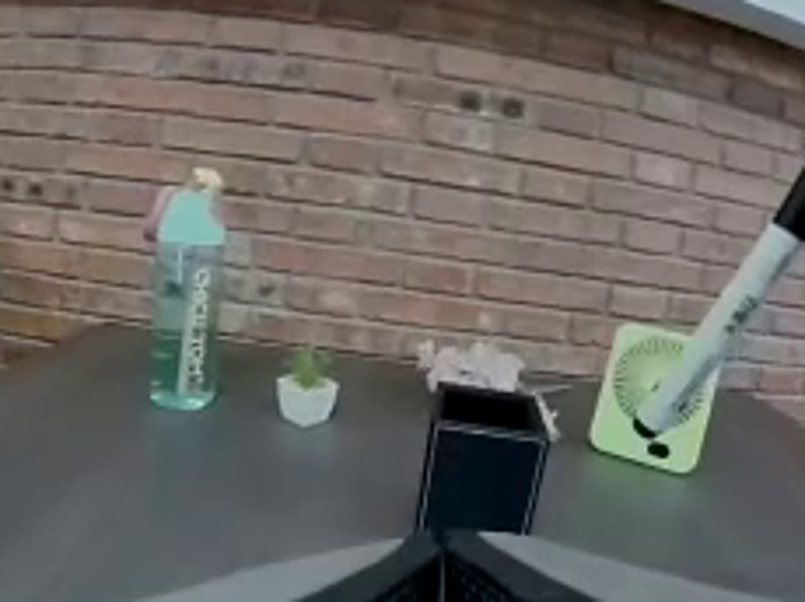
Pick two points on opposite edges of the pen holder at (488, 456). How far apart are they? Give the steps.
Real size ~ 9.1 cm
Opposite edges: (424, 454), (545, 473)
Size in pixels = sqrt((545 - 424)**2 + (473 - 454)**2) = 122 px
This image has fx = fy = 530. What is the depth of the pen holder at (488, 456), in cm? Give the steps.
Distance = focal length * real size / size in pixels = 530 * 9.1 / 122 = 39.5 cm
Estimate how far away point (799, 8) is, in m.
0.754
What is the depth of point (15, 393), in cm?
49.7
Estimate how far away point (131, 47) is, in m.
0.771
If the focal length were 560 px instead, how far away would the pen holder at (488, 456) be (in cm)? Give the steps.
Distance = focal length * real size / size in pixels = 560 * 9.1 / 122 = 41.8 cm
